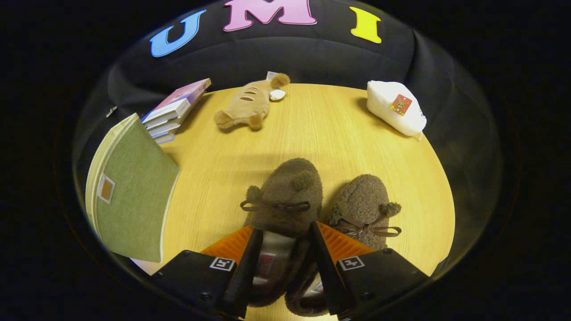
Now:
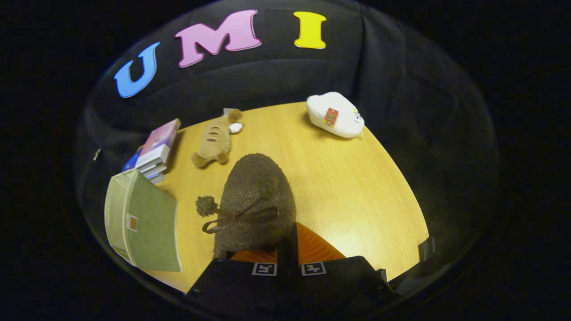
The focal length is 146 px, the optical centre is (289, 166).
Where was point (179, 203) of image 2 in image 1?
[182, 172]
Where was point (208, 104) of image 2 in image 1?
[246, 72]
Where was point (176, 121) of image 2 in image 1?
[207, 80]
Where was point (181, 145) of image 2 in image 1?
[206, 106]
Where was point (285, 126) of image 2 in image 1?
[337, 106]
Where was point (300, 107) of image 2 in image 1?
[353, 92]
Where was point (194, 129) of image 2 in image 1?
[226, 92]
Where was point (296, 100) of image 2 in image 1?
[347, 85]
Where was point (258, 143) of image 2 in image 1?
[303, 115]
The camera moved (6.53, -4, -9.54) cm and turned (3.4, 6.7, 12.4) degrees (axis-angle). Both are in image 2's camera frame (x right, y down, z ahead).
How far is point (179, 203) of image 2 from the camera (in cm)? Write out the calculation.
In image 1: (182, 172)
Lens distortion: too large to triangulate
Depth by eye ≈ 32.3 cm
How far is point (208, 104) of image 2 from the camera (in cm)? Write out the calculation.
In image 1: (246, 72)
Lens distortion: too large to triangulate
Depth by eye ≈ 57.1 cm
